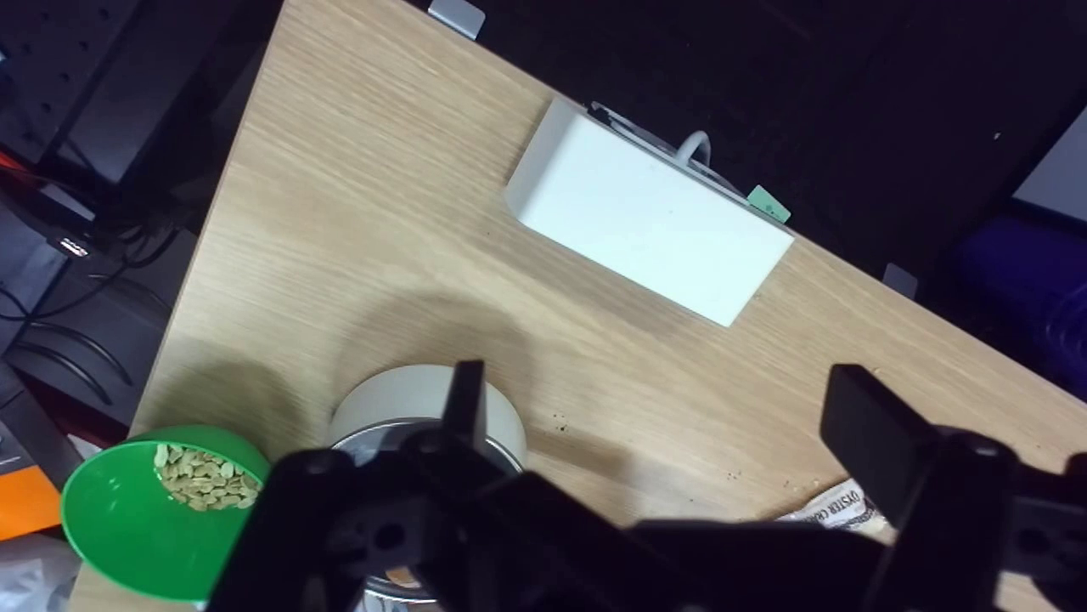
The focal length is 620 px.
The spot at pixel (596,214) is 58 millimetres above the table.
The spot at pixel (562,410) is 0 millimetres above the table.
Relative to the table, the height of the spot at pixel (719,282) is 57 millimetres.
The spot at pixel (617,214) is 58 millimetres above the table.
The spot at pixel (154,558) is 54 millimetres above the table.
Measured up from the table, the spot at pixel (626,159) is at 59 millimetres.
